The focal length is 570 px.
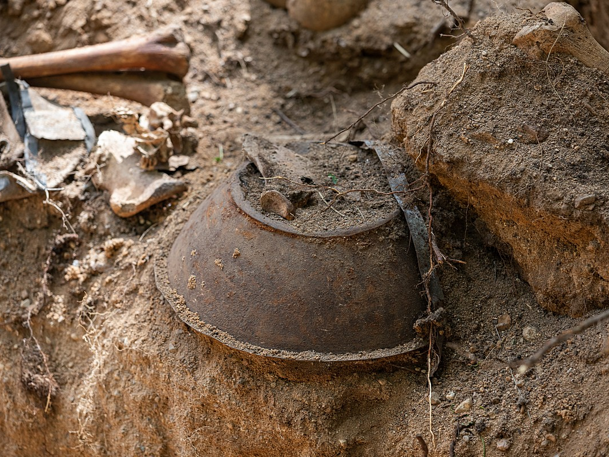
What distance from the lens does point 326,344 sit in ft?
6.79

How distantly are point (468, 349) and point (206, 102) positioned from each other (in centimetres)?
245

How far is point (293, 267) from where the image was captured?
2096 millimetres

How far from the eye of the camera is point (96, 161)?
3.09 metres

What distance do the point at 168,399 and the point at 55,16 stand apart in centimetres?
285

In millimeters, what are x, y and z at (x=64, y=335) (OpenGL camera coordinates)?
(-1207, -535, -2881)

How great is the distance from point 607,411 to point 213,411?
4.65 ft

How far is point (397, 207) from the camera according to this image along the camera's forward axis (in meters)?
2.18

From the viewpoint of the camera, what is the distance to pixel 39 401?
2822 millimetres

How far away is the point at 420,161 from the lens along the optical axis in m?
2.21

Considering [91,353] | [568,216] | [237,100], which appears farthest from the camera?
[237,100]

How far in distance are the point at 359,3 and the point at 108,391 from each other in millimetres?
2930

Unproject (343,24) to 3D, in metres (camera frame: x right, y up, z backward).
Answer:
(0.27, 1.42, -3.97)

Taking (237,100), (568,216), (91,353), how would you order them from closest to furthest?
(568,216) < (91,353) < (237,100)

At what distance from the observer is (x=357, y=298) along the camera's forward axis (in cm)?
209

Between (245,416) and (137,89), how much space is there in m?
2.18

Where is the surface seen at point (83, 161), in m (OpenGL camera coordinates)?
(-1.21, 0.37, -3.15)

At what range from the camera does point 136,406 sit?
2519 millimetres

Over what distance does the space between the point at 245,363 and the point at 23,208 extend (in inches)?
65.3

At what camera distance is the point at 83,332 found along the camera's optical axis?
282 cm

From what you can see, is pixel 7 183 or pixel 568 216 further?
pixel 7 183

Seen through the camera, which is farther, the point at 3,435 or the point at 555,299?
the point at 3,435
